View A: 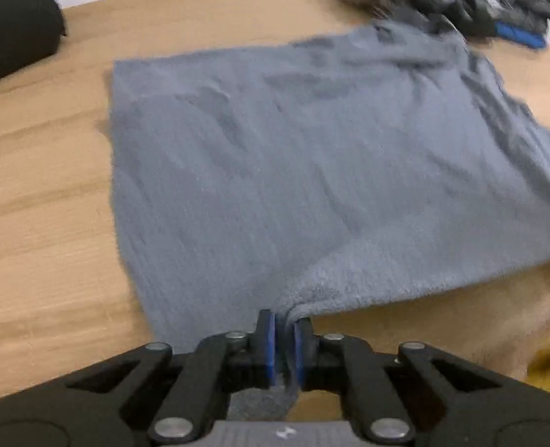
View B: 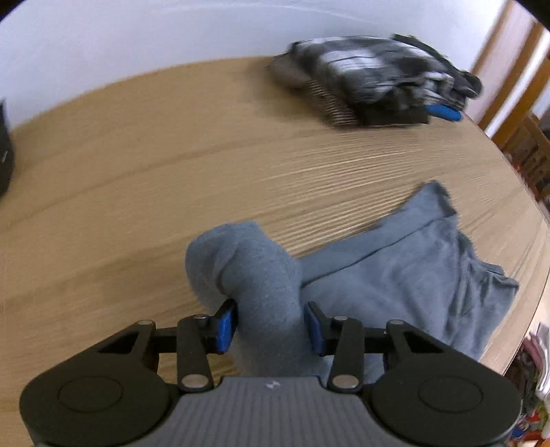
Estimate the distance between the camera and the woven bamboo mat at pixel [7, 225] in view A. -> approximately 27.9 cm
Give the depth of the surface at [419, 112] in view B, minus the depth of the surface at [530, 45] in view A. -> -23.9 cm
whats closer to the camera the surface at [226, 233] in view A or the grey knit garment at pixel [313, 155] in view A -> the surface at [226, 233] in view A
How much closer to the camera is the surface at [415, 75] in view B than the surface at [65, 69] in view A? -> 11.0 cm
